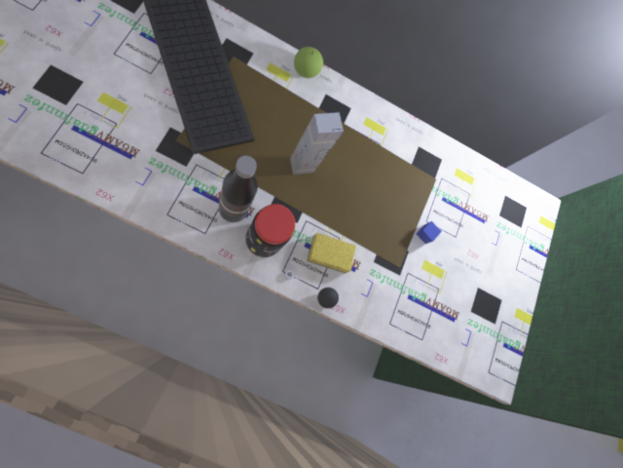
From where the picture was taken, the bottle near column 238, row 190 is about 27.2in away.
The distance from the camera to the ball near column 328, row 297 comes out to 32.3in.
Of the keyboard near column 199, row 74 and the spot at pixel column 272, row 228, the one in front from the camera's view is the spot at pixel column 272, row 228.
The sponge near column 331, row 253 lies at roughly 33.8in from the camera.
Checking the spot at pixel column 198, row 36 against the spot at pixel column 250, row 230, the farther from the camera turns out to be the spot at pixel column 198, row 36.
The distance of the keyboard near column 199, row 74 from the bottle near column 238, row 190 is about 13.5in.
In the real scene, the sponge near column 331, row 253 and the ball near column 328, row 297 are separated by 3.7in, point to point.
